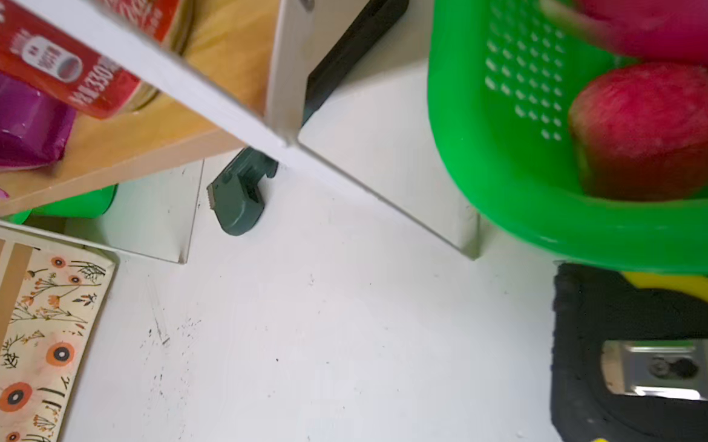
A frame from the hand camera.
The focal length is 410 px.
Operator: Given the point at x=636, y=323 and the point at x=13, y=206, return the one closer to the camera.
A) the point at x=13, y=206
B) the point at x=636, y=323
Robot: B
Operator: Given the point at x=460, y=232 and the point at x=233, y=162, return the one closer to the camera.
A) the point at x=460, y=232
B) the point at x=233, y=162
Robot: A
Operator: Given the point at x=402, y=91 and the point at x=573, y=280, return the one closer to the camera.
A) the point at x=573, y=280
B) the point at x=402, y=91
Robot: A
